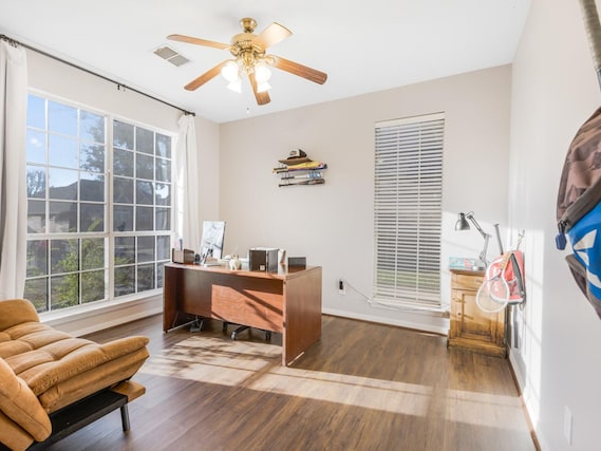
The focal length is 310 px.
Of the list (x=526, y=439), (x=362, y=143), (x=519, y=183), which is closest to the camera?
(x=526, y=439)

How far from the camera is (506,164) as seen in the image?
10.7 ft

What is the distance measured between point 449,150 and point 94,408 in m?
3.78

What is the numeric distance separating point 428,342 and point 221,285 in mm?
2219

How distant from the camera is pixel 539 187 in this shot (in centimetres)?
199

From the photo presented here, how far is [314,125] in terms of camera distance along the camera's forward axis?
4.29 m

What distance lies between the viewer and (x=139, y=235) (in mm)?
3938

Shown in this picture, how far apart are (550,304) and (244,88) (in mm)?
3524

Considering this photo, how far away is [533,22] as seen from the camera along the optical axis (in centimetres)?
228

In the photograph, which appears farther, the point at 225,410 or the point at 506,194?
the point at 506,194

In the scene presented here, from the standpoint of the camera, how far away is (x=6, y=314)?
7.57ft

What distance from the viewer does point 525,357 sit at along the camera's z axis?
2.28 m

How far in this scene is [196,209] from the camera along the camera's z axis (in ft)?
14.9

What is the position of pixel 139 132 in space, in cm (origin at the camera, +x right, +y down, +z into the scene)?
(-207, -120, 393)

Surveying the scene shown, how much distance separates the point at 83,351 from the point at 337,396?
5.41 feet

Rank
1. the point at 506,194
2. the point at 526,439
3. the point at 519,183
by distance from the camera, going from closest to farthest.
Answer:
the point at 526,439, the point at 519,183, the point at 506,194

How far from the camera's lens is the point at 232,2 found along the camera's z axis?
90.5 inches

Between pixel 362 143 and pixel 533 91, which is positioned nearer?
pixel 533 91

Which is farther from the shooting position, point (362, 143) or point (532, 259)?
point (362, 143)

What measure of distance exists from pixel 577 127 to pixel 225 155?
4.45 metres

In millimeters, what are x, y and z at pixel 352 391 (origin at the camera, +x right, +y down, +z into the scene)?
(376, 1220, 2308)

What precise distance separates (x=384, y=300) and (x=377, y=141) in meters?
1.96

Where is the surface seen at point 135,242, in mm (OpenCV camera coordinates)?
(-2116, 216, 3905)
